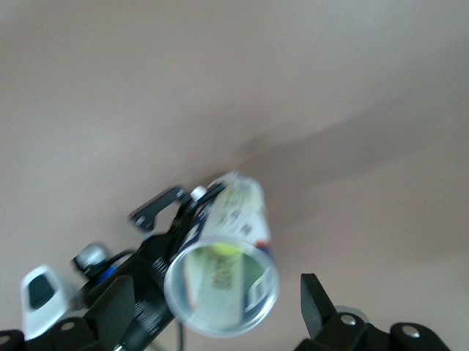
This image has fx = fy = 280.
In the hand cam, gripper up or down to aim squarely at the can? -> down
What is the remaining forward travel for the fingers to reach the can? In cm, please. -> 7.5 centimetres
